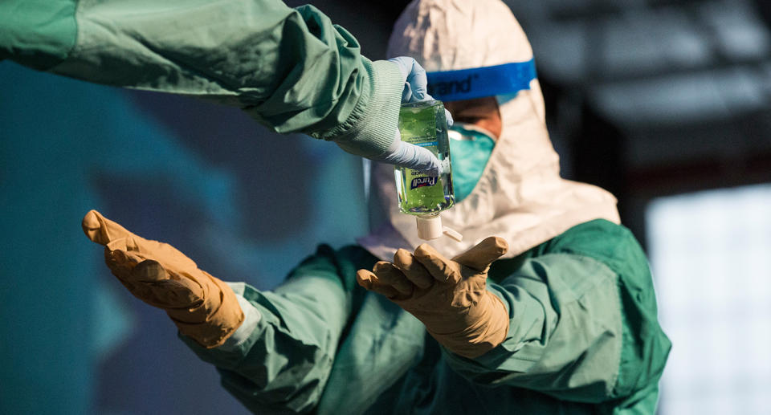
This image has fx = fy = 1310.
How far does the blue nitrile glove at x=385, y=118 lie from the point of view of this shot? 1226 millimeters
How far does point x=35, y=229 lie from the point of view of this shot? 1605 millimeters
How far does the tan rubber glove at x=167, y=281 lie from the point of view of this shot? 1356 millimeters
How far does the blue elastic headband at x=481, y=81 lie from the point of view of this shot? 1678 millimeters
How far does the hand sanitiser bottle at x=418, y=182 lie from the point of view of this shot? 1399 millimeters
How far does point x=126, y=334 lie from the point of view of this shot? 1735 millimeters
